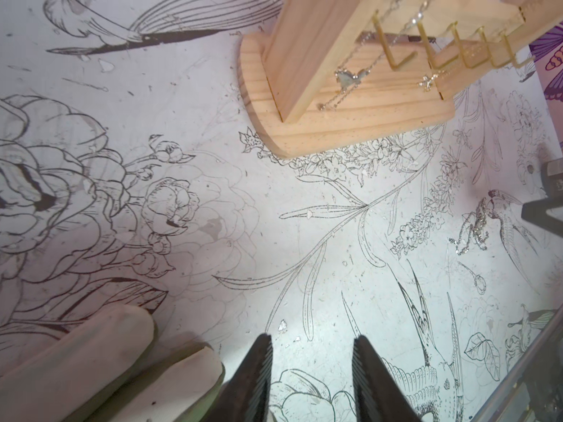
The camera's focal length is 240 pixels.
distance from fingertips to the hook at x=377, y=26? 0.144 m
